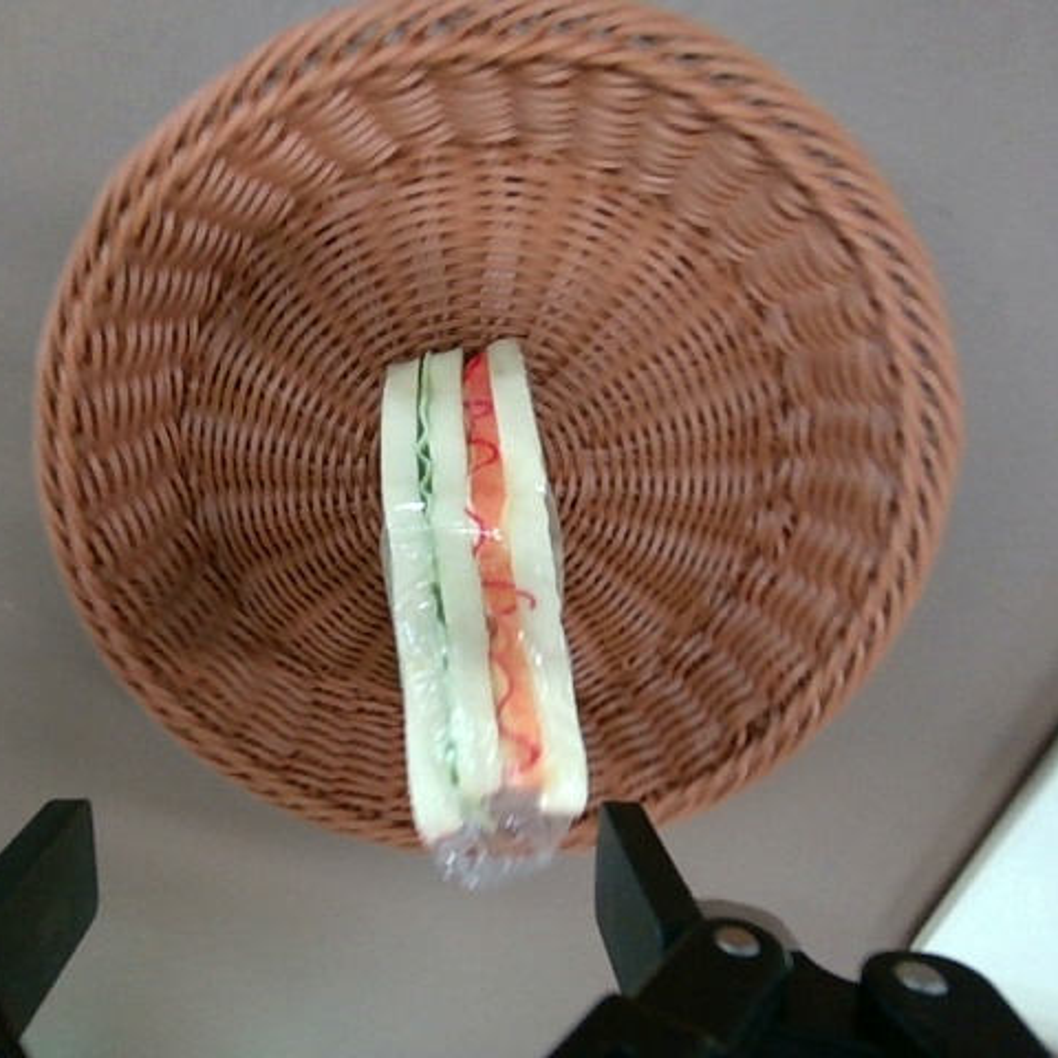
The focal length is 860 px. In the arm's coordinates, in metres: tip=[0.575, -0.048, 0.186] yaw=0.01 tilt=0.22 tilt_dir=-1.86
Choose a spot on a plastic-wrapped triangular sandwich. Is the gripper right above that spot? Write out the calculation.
Plastic-wrapped triangular sandwich: at (479, 598)
Where the gripper would land: (395, 588)
Gap right in the picture ≈ 0.025 m
Gap up in the picture ≈ 0.001 m
Picture right, in the arm's axes = (cos(yaw), sin(yaw)) = (cos(0.01), sin(0.01)) = (1.000, 0.010)
Picture up, in the arm's axes = (-sin(yaw), cos(yaw)) = (-0.010, 1.000)
Move = gap right · picture right + gap up · picture up = 0.025 · (1.000, 0.010) + 0.001 · (-0.010, 1.000) = (0.025, 0.001) m
New position = tip + move = (0.575, -0.048) + (0.025, 0.001) = (0.600, -0.047) m
Length of the move = √(0.025² + 0.001²) = 0.025 m
Lined up (within 0.02 m)? 0.025 ≥ 0.02, so no
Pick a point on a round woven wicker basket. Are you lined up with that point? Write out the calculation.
Round woven wicker basket: at (256, 530)
Where the gripper would land: (395, 588)
Gap right in the picture ≈ -0.060 m
Gap up in the picture ≈ -0.009 m (measured in the arm's xy plane; from this camera angle, the point appears above the landing spot)
Picture right, in the arm's axes = (cos(yaw), sin(yaw)) = (cos(0.01), sin(0.01)) = (1.000, 0.010)
Picture up, in the arm's axes = (-sin(yaw), cos(yaw)) = (-0.010, 1.000)
Move = gap right · picture right + gap up · picture up = -0.060 · (1.000, 0.010) + (-0.009) · (-0.010, 1.000) = (-0.060, -0.010) m
New position = tip + move = (0.575, -0.048) + (-0.060, -0.010) = (0.515, -0.058) m
Length of the move = √((-0.060)² + (-0.010)²) = 0.061 m
Lined up (within 0.02 m)? 0.061 ≥ 0.02, so no
